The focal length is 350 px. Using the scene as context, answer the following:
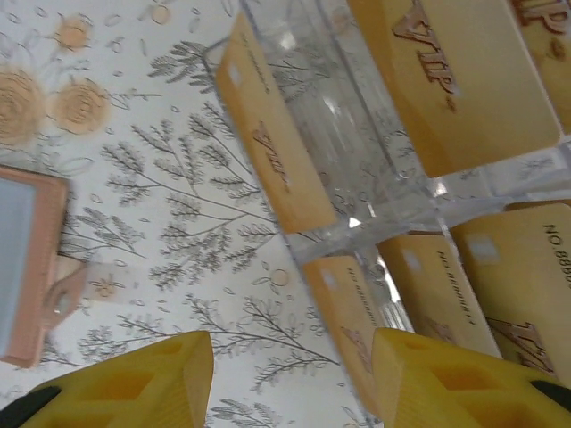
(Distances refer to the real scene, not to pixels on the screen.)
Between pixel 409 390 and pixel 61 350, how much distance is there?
20.1 cm

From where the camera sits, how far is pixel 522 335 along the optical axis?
0.103 metres

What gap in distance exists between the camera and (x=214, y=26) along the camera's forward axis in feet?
0.575

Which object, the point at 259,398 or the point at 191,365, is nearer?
the point at 191,365

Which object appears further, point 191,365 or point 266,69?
point 266,69

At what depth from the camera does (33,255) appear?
18.5 cm

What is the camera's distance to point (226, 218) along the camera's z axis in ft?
0.594

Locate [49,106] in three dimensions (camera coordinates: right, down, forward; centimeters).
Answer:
(-12.8, -5.8, 18.5)

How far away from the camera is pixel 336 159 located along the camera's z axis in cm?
17.4

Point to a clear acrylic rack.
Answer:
(357, 116)

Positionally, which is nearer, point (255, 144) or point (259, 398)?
point (255, 144)

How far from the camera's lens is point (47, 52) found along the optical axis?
18.3 cm

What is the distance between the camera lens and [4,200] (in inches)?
7.46

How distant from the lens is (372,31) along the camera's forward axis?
0.385ft

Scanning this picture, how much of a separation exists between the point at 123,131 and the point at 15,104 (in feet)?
0.206

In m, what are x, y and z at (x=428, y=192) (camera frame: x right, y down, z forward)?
(0.070, -0.011, 0.172)

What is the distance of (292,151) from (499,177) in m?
0.107

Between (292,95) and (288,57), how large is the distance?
1.9cm
